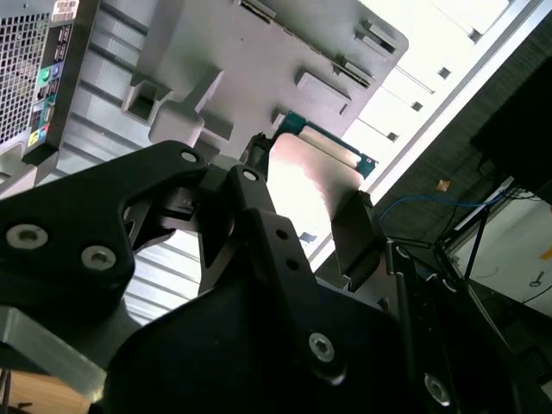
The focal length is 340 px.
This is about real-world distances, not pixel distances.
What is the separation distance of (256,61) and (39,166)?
9.48 inches

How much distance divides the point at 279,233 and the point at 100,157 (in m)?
0.37

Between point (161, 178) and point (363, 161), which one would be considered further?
point (363, 161)

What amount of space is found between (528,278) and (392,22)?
1.59 metres

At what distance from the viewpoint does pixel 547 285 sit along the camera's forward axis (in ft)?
4.88

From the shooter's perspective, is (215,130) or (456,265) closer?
(215,130)

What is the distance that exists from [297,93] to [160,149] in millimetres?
264

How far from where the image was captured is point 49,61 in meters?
0.29

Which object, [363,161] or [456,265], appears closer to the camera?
[363,161]

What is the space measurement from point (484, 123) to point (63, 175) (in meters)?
1.32

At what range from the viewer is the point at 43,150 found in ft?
1.16

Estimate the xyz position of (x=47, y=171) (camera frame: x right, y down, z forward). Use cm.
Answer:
(-24.6, -3.7, 36.6)

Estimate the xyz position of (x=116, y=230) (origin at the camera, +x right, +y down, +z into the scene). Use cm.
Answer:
(-3.3, 0.5, 7.1)

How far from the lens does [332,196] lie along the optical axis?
0.15 meters

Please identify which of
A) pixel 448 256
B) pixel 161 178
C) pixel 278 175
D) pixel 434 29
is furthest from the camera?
pixel 448 256

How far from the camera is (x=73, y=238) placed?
6.5 cm

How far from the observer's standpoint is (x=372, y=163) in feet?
0.54

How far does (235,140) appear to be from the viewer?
0.37 metres

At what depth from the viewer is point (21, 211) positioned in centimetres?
6.4

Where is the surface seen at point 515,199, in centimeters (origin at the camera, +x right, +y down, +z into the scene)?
(88.1, -2.2, 124.0)

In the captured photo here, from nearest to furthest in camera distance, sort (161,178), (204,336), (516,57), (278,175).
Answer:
(204,336) → (161,178) → (278,175) → (516,57)

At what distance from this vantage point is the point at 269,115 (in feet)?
1.17

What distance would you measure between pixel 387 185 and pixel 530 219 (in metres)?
1.22
